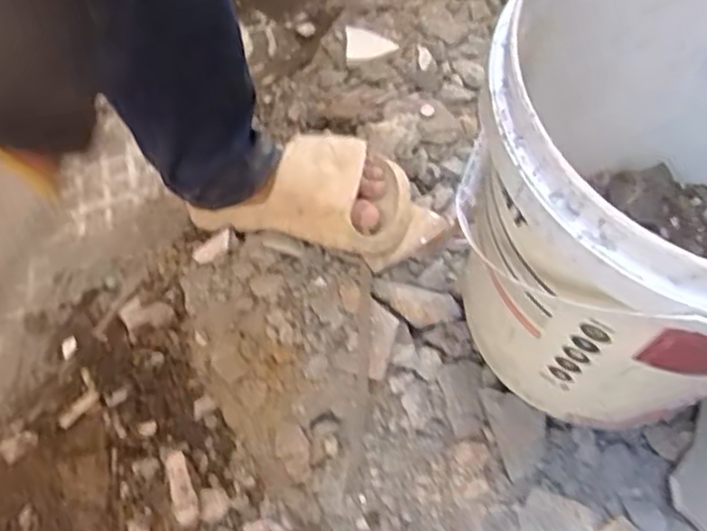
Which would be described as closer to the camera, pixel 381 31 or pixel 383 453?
pixel 383 453

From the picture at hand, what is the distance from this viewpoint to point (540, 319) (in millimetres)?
534

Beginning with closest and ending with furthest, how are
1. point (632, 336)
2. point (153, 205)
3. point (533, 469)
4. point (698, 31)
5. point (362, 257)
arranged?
point (632, 336) → point (698, 31) → point (533, 469) → point (362, 257) → point (153, 205)

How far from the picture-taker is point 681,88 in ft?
2.029

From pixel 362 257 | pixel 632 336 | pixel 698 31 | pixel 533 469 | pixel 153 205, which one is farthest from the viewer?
pixel 153 205

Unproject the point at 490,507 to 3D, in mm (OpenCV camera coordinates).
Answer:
(133, 234, 685)

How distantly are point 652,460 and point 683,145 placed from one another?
0.303 meters

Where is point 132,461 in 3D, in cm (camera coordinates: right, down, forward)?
(-22.1, 19.6, 72.1)

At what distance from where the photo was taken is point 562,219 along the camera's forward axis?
398mm

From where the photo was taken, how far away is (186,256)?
2.753 feet

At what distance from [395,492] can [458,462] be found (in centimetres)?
7.4

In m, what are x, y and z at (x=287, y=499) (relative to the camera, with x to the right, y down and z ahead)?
(-0.066, 0.238, 0.728)

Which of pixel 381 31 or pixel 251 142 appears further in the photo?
pixel 381 31

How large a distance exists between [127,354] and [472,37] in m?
0.589

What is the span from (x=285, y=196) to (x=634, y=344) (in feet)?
1.352

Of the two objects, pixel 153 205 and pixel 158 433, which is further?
pixel 153 205

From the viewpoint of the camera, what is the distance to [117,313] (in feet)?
2.649

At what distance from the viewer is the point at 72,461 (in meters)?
0.726

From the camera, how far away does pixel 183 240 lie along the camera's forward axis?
0.863 meters

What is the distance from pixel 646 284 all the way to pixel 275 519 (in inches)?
18.97

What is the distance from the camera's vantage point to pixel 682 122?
2.092 ft

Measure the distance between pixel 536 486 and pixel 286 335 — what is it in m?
0.290

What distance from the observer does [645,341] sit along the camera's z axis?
45.3 centimetres
